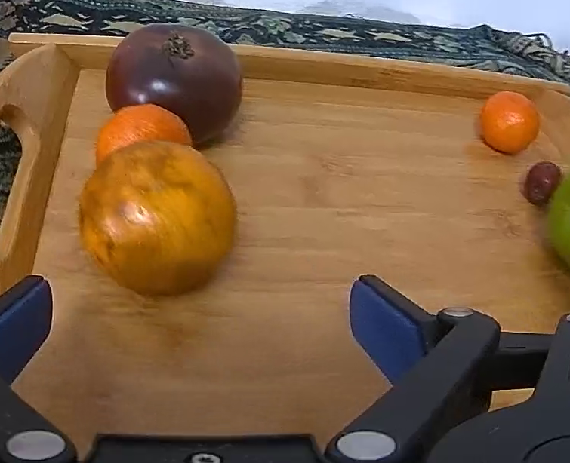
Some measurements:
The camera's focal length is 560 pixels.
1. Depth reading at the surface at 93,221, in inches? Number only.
6.8
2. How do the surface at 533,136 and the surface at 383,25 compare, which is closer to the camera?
surface at 533,136
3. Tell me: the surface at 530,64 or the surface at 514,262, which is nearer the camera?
surface at 514,262
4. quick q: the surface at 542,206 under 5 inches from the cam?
No.
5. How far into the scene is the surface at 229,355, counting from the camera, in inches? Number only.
7.5
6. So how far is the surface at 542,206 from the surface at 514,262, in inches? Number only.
2.1
